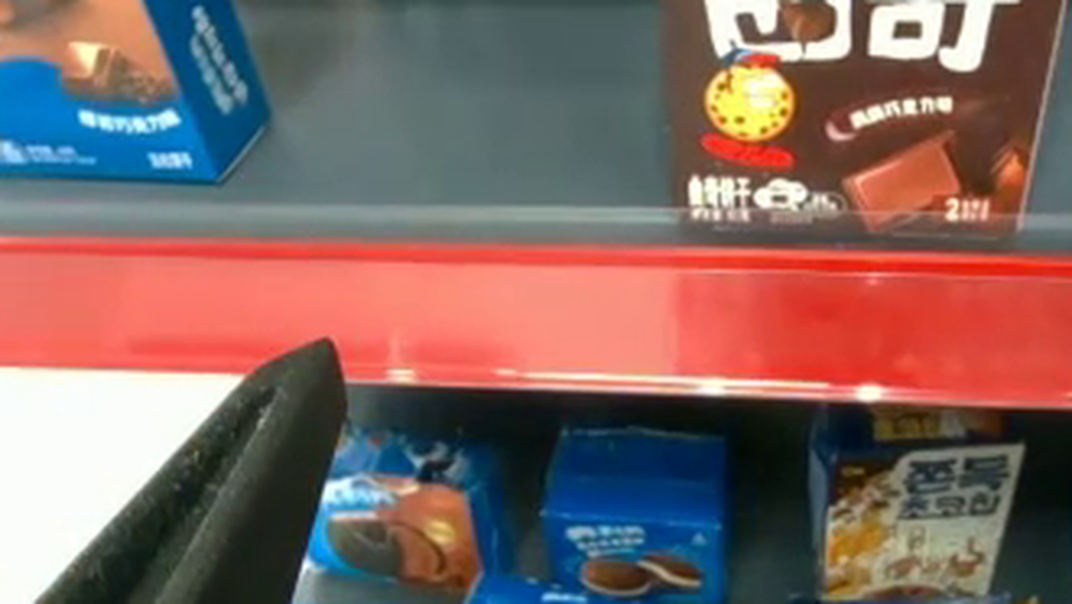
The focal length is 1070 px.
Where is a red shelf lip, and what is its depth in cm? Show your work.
Position in the image: (674, 297)
Opposite edges: (704, 392), (709, 249)
Span in pixels = √((709 - 704)² + (392 - 249)²) = 143 px
Physical span ≈ 4.0 cm
Distance from the camera = focal length · physical span / span in pixels = 1070 · 4.0 / 143 = 29.9 cm
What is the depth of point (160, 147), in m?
0.302
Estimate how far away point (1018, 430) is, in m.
0.550
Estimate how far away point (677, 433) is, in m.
0.640
